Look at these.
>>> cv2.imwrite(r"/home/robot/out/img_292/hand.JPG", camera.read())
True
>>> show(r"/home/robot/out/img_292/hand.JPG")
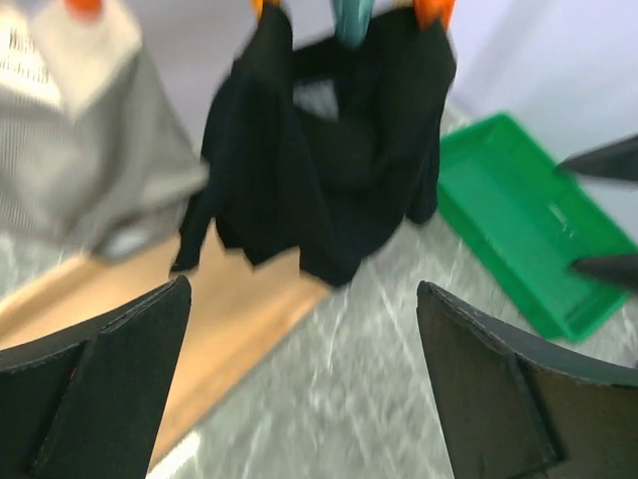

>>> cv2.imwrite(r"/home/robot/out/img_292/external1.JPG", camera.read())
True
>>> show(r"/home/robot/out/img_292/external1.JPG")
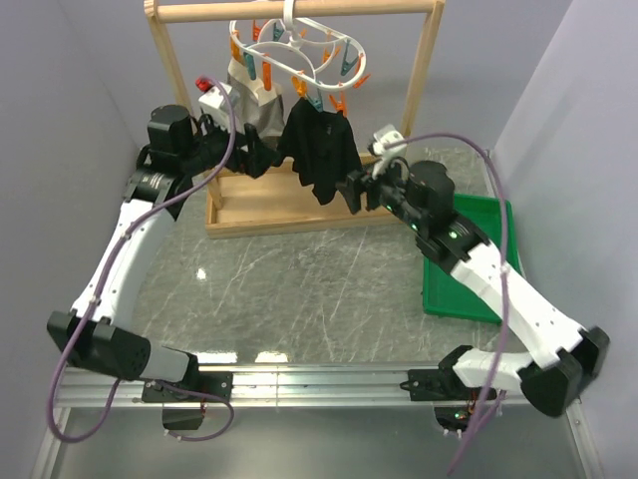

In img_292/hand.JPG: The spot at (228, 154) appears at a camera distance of 225mm.
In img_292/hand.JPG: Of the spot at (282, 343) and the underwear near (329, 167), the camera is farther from the spot at (282, 343).
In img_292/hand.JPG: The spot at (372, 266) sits 590mm from the camera.
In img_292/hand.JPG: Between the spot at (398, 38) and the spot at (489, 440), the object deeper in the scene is the spot at (398, 38).
